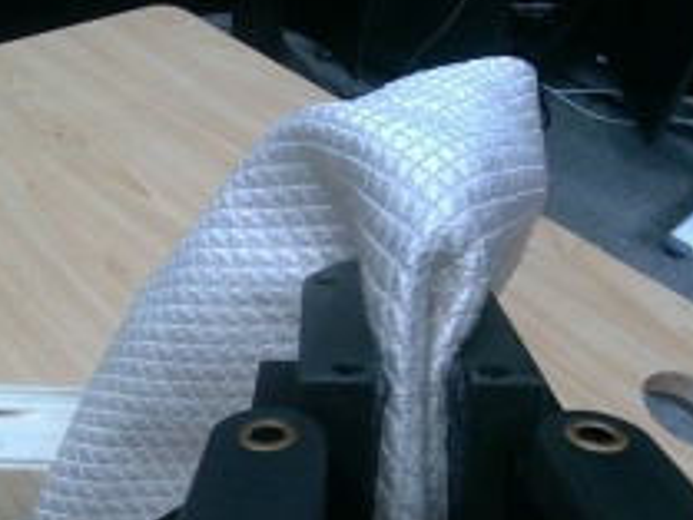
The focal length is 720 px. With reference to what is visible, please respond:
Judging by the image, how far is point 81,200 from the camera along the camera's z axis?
1.442 ft

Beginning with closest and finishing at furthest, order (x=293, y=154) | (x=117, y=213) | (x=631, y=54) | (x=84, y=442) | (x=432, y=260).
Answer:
(x=432, y=260)
(x=293, y=154)
(x=84, y=442)
(x=117, y=213)
(x=631, y=54)

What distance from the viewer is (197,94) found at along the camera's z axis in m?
0.556

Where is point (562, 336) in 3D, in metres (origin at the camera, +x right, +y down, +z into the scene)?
(0.121, 0.043, 0.410)

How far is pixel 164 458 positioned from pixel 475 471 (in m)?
0.081

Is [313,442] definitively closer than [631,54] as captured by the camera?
Yes

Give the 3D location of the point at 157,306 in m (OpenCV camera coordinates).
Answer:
(-0.035, 0.009, 0.133)

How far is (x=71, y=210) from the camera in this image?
1.414ft

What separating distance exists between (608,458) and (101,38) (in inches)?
24.45

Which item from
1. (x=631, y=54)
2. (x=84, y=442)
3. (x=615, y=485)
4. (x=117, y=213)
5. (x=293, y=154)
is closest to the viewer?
(x=615, y=485)

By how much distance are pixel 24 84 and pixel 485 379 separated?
0.540 metres

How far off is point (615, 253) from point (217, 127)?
1149mm

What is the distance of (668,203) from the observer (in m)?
1.647

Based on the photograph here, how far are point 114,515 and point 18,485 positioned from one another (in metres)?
0.172

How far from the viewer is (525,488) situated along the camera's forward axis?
74 mm

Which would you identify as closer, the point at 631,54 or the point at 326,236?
the point at 326,236

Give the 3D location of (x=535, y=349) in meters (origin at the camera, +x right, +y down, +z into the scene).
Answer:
(0.103, 0.050, 0.399)

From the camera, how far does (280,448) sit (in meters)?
0.068

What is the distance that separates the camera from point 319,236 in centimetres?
11.2

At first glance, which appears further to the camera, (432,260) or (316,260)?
(316,260)

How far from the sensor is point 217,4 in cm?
150.3

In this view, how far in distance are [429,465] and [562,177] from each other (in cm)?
167.0

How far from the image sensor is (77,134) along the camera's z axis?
0.492 metres
